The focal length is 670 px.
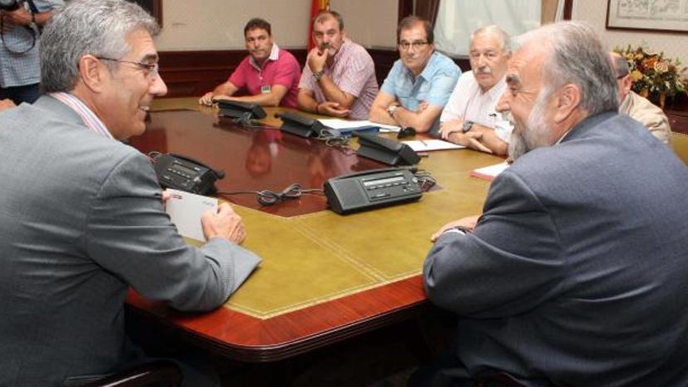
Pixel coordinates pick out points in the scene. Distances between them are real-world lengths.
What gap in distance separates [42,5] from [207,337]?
395 cm

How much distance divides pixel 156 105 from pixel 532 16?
2818mm

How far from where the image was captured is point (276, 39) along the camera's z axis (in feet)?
21.4

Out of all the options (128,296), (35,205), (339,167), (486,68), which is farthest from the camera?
(486,68)

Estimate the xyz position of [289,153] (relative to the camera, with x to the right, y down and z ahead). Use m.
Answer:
(-0.23, -0.17, 2.84)

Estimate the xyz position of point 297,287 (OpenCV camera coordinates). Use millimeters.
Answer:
(-102, 206, 1462)

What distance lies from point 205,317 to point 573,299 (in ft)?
2.38

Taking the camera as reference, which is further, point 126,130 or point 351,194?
point 351,194

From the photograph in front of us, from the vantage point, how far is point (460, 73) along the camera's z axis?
3.83 metres

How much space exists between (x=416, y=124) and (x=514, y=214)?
235cm

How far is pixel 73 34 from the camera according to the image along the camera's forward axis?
1.40 metres

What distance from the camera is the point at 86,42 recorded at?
4.60 feet

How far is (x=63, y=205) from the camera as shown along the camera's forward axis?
3.97 ft

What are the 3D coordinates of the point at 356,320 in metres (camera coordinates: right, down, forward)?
(0.03, 0.26, 1.34)

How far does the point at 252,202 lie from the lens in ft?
6.90

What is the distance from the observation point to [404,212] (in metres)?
1.99

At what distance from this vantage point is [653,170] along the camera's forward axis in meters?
1.32

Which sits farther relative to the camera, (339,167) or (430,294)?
(339,167)

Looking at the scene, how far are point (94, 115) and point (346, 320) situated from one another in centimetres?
70

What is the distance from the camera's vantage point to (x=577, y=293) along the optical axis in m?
1.27

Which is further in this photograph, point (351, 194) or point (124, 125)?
point (351, 194)

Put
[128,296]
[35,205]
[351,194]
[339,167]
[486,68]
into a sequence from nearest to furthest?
[35,205]
[128,296]
[351,194]
[339,167]
[486,68]

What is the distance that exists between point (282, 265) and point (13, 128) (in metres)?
0.64
